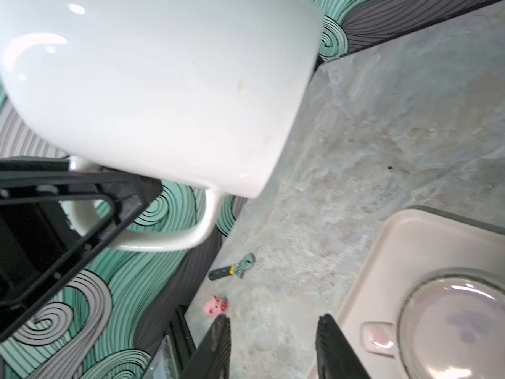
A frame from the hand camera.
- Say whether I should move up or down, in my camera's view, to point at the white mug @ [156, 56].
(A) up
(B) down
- (A) up
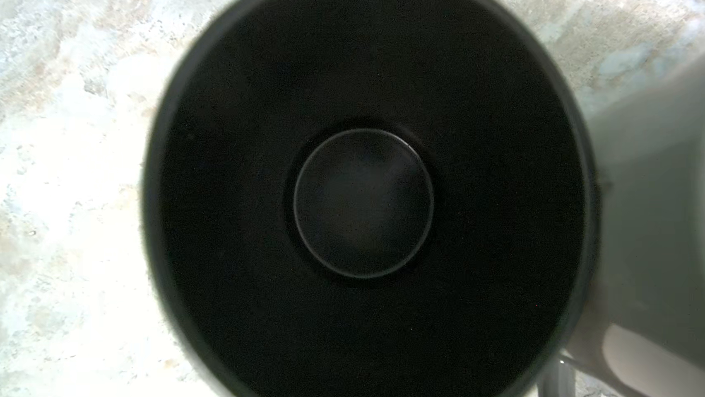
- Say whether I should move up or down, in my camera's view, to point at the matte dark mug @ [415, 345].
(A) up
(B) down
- (A) up
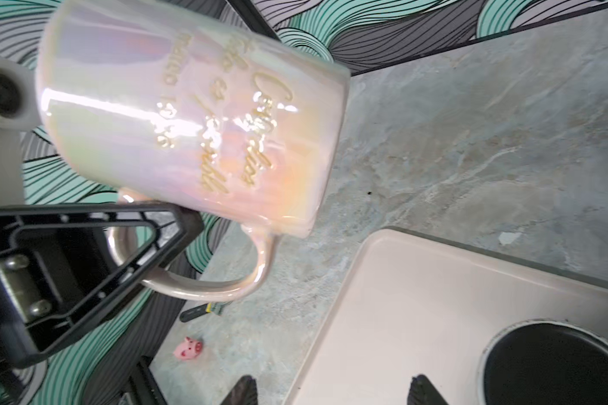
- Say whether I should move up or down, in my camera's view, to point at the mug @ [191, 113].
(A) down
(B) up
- (B) up
